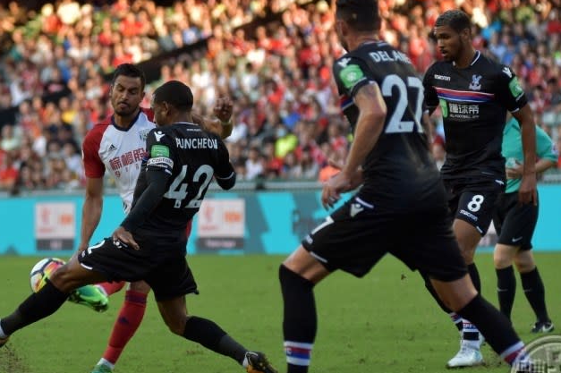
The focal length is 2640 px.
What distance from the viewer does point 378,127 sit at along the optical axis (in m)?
13.5

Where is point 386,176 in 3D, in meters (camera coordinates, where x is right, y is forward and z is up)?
(0.56, 13.96, 0.05)

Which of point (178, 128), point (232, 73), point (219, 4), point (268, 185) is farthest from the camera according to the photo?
point (219, 4)

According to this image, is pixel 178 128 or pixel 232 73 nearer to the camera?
pixel 178 128

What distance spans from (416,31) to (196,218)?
7.52m

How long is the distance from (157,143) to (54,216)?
104ft

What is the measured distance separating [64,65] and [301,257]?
5006 centimetres

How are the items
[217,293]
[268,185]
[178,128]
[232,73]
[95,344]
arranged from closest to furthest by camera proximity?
[178,128], [95,344], [217,293], [268,185], [232,73]

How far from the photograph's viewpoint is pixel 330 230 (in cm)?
1395

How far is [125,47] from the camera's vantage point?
6380 centimetres

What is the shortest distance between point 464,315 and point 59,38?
54.1m

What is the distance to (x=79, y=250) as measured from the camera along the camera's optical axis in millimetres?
18065

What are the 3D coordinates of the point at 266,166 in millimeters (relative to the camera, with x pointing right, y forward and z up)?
(-268, 49534, 369)

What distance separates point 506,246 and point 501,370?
4375 millimetres

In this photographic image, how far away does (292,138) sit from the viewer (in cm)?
5029

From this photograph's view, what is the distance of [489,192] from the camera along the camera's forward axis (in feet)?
62.7

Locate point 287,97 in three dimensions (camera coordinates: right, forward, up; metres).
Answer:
(0.14, 53.30, 1.80)

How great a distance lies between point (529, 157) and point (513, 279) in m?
4.09

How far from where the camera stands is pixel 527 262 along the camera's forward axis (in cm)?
2298

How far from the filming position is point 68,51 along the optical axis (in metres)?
65.0

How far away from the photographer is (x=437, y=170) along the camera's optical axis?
14290 millimetres

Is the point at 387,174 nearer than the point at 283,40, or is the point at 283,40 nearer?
the point at 387,174

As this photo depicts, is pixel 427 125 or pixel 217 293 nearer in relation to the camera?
pixel 427 125
